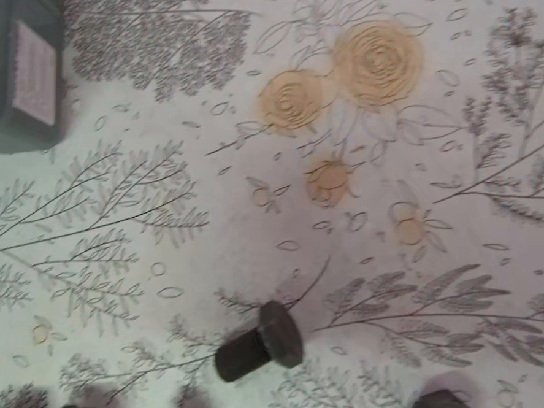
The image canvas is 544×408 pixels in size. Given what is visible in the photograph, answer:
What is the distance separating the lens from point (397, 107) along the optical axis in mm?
184

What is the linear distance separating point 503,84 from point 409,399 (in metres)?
0.128

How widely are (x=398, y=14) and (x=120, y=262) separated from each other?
165 mm

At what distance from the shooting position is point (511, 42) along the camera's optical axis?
0.183 m

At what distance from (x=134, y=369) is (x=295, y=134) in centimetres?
12.0

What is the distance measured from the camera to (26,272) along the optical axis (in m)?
0.190

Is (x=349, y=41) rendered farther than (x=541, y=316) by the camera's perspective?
Yes

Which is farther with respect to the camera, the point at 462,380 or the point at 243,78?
the point at 243,78

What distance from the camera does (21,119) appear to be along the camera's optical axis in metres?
0.160

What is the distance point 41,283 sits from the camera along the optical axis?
0.618 feet

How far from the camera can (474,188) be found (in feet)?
0.581

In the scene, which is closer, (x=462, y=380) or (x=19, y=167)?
(x=462, y=380)

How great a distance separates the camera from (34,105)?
0.169m

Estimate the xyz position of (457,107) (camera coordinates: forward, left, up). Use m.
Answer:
(0.182, -0.078, 0.039)

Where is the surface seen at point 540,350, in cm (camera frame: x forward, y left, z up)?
(16.7, -10.2, -5.2)

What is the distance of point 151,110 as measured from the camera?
194mm

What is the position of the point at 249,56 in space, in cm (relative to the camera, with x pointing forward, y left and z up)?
(19.3, 1.1, 6.6)

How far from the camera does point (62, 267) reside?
188 mm

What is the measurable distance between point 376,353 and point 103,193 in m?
0.137

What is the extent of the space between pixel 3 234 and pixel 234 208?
0.114 metres

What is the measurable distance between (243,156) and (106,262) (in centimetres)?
7.8
